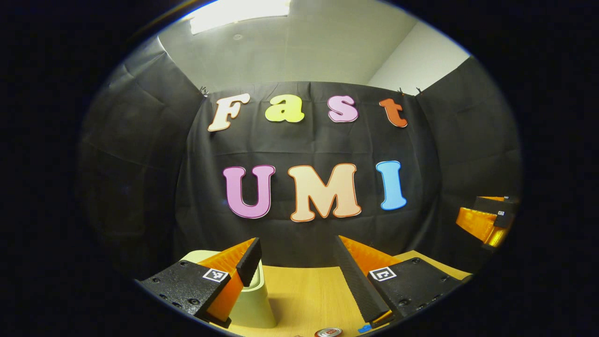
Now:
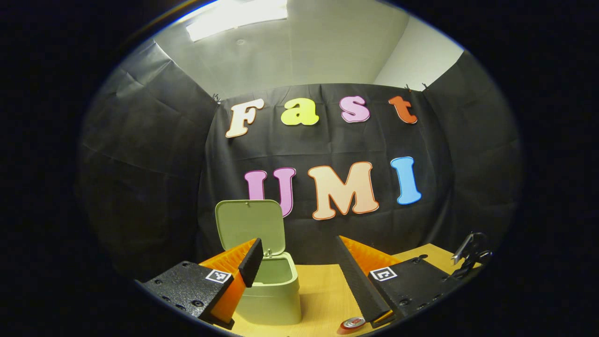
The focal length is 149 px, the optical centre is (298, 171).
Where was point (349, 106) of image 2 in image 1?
[337, 105]
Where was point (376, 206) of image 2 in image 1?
[358, 210]
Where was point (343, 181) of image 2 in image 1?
[325, 183]
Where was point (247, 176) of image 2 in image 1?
[225, 172]
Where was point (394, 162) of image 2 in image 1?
[380, 166]
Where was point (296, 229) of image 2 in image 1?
[273, 230]
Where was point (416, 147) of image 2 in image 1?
[404, 152]
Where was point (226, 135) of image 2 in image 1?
[209, 128]
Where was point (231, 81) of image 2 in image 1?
[223, 74]
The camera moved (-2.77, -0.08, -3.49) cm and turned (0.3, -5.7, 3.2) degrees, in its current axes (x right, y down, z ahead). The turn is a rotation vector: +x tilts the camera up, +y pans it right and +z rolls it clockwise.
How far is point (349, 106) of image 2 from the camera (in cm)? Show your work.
Match in image 1: (337, 105)
Lens distortion: too large to triangulate
Depth ≈ 79.9 cm
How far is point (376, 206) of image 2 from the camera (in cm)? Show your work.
Match in image 1: (358, 210)
Lens distortion: too large to triangulate
Depth ≈ 66.0 cm
